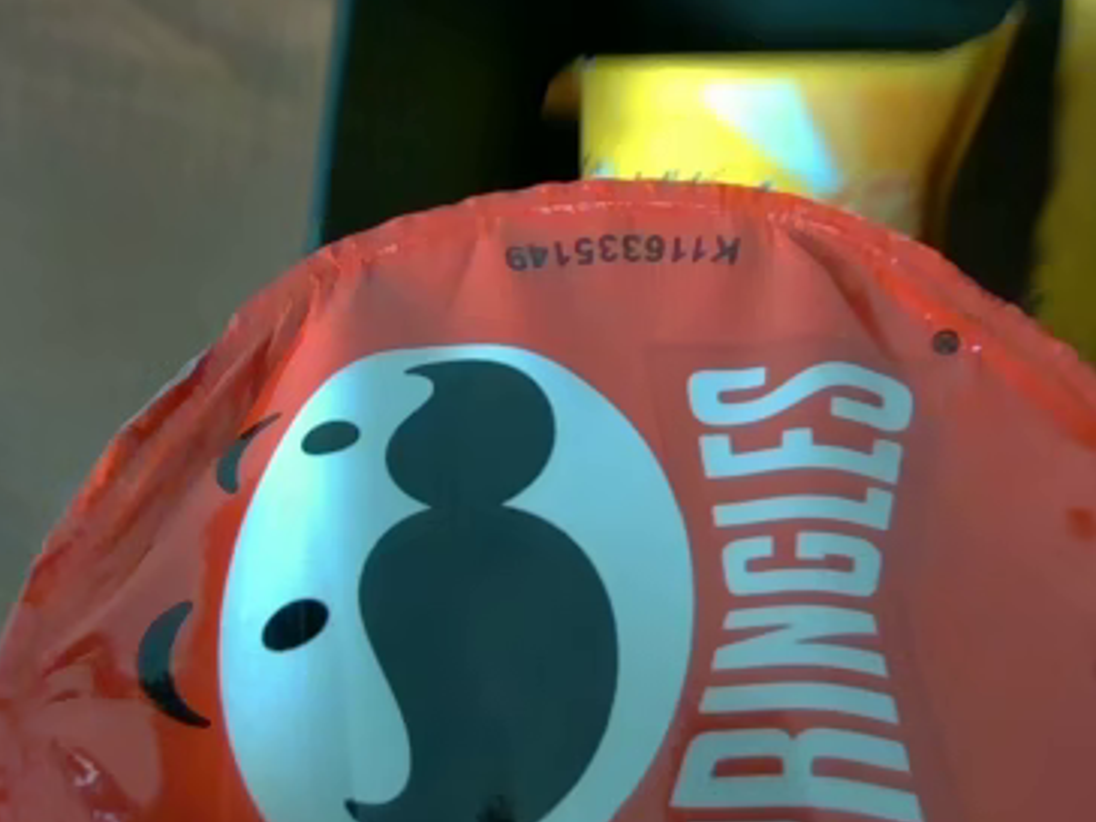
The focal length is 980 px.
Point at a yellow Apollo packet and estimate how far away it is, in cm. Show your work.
Location: (838, 127)
Opposite edges: (582, 163), (971, 129)
Apparent span = sqrt((971 - 582)^2 + (163 - 129)^2) = 390 px
True span: about 6.1 cm
Depth = focal length * true span / apparent span = 980 * 6.1 / 390 = 15.3 cm
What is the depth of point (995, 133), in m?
0.148
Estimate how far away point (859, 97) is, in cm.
14.6
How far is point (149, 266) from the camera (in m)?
0.220
